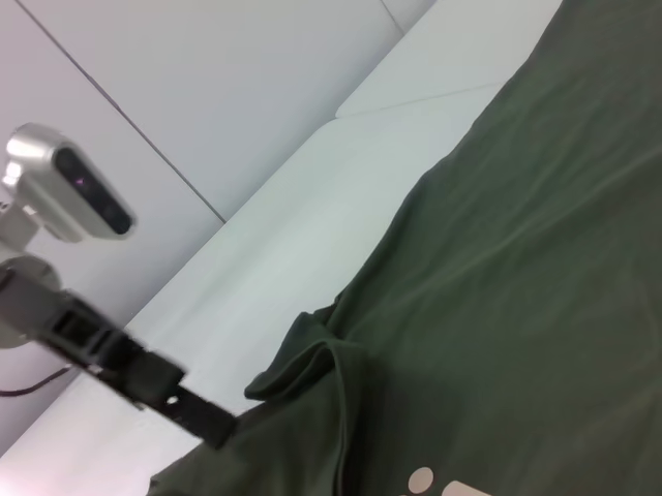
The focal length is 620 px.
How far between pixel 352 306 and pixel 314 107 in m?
0.505

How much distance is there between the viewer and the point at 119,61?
0.746 metres

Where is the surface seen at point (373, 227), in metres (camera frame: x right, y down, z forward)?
(0.030, -0.019, 0.521)

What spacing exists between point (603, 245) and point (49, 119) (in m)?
0.624

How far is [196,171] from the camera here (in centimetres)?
80.4

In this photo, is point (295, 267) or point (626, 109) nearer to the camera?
point (626, 109)

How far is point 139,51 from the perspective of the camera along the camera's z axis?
75.6 cm

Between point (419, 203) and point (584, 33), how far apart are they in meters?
0.205

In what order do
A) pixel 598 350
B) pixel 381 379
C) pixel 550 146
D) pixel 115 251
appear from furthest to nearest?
pixel 115 251, pixel 550 146, pixel 381 379, pixel 598 350

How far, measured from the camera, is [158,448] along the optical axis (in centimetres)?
48.3

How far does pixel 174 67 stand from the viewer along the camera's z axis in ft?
2.550

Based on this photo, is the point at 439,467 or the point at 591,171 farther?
the point at 591,171

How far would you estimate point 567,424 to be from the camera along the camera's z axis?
265 millimetres

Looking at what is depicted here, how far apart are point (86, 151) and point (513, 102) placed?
494 millimetres

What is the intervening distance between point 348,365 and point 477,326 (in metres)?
0.074

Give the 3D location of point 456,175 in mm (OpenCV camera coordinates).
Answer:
(92, -58, 483)

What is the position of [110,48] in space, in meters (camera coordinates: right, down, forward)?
(-0.266, -0.237, 0.740)

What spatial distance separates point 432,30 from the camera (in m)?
0.846

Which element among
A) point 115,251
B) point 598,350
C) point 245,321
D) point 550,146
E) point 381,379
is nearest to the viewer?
point 598,350

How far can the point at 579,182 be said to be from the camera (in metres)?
0.380

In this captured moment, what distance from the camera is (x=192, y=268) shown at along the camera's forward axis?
0.759m

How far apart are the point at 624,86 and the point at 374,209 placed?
21.4 cm

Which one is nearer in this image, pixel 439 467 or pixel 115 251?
pixel 439 467
